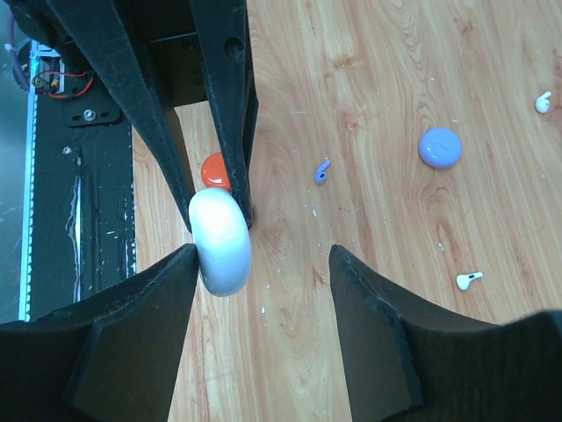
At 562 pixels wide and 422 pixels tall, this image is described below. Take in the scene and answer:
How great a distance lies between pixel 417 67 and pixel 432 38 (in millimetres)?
53

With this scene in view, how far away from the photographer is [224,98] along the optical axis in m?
0.143

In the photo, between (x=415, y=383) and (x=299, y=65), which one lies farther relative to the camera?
(x=299, y=65)

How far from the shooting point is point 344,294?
0.390ft

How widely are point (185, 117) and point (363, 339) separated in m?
0.398

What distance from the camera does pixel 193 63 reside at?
16.9 cm

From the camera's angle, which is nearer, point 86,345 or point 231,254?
point 86,345

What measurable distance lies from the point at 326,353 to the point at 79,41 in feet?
1.150

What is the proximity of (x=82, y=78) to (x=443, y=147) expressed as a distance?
1.500ft

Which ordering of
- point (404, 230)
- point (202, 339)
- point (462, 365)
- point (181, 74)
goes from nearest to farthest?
point (462, 365) → point (181, 74) → point (202, 339) → point (404, 230)

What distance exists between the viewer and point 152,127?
143mm

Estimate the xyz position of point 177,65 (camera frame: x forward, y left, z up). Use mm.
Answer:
(168, 50, 71)

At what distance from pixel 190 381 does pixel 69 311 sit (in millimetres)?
327

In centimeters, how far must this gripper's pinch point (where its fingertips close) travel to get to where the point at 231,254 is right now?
1.4

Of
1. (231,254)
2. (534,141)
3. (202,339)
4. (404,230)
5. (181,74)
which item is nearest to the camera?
(231,254)

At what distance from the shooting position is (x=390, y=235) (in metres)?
0.400

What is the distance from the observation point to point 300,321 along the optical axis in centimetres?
37.6

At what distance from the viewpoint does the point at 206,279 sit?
0.496 ft

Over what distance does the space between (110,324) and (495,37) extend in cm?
58.1

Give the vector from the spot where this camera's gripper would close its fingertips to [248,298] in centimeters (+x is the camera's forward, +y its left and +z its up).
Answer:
(23.2, 2.7, -8.0)

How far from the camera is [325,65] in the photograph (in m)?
0.453

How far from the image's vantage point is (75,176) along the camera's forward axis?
409mm

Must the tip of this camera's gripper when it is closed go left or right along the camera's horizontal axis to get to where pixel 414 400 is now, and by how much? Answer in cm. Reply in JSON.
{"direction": "right", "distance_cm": 3.3}

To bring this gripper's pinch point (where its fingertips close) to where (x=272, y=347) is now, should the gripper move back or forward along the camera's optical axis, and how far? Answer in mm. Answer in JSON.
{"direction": "forward", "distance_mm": 220}

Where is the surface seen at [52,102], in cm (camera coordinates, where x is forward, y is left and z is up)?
(43.1, 28.8, 13.5)

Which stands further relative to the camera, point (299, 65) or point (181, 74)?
point (299, 65)

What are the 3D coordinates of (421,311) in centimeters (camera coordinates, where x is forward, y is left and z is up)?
(7.8, -3.3, -2.4)
